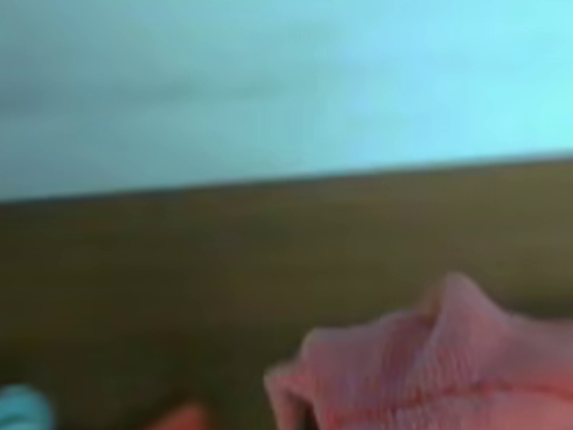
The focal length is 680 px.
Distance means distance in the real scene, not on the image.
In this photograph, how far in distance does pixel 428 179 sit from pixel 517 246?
10.9 centimetres

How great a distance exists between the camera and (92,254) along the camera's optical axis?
66.2 centimetres

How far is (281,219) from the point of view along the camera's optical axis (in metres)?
0.644

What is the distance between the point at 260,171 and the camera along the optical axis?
2.165ft

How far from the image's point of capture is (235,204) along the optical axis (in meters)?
0.665

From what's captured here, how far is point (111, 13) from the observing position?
52.1 centimetres

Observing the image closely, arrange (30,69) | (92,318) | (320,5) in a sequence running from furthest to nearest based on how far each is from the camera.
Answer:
1. (92,318)
2. (30,69)
3. (320,5)

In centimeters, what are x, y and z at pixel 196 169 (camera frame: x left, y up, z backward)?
(8.4, 4.5, -66.2)

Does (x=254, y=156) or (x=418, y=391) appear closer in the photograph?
(x=418, y=391)

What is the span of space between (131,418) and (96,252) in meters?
0.171

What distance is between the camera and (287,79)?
0.563m

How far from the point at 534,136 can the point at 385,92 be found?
15.1cm

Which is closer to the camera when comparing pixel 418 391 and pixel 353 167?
pixel 418 391

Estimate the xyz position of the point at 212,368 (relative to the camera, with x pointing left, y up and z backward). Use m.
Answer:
(0.056, -0.122, -0.569)

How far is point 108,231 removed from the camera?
0.676 metres

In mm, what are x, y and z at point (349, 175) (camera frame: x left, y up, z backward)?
(-63, 39, -658)

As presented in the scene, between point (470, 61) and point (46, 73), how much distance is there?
347 mm

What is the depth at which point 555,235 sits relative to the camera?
0.574 metres

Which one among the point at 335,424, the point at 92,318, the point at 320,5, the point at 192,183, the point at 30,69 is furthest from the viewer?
the point at 192,183

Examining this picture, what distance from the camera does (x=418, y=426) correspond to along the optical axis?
7.2cm

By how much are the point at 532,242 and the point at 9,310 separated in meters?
0.466

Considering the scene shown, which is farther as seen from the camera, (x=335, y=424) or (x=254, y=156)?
(x=254, y=156)

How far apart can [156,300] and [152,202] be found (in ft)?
0.366
